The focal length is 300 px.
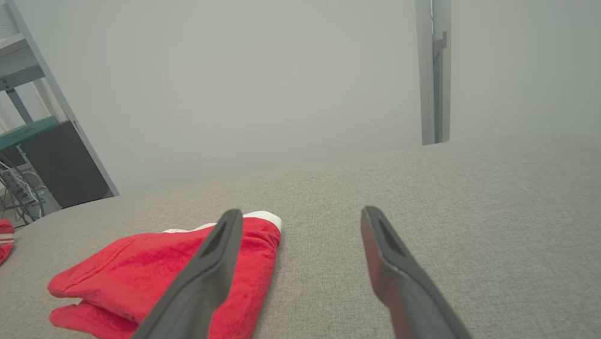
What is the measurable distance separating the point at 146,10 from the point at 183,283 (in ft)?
2.71

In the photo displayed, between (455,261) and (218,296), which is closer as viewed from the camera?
(218,296)

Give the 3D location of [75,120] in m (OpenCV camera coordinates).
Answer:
(-0.655, -0.144, 0.854)

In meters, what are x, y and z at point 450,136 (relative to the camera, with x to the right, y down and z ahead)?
(0.380, -0.082, 0.757)

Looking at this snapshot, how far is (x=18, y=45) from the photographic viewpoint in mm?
824

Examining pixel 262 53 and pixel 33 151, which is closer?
pixel 262 53

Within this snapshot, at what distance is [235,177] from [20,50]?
84.8 centimetres

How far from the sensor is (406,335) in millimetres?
65

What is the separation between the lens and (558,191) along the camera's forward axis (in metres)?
0.29

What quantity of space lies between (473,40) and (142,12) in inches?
29.91

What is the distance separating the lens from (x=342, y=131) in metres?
0.78

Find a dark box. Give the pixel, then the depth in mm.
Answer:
[58,160], 1485 mm

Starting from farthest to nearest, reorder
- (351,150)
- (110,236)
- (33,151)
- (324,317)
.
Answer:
(33,151) > (351,150) > (110,236) > (324,317)

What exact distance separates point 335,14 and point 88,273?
662 millimetres

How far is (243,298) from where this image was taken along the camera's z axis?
221 mm

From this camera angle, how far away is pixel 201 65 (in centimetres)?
75.2

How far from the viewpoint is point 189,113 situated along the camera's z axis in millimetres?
807

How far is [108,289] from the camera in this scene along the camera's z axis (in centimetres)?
20.5
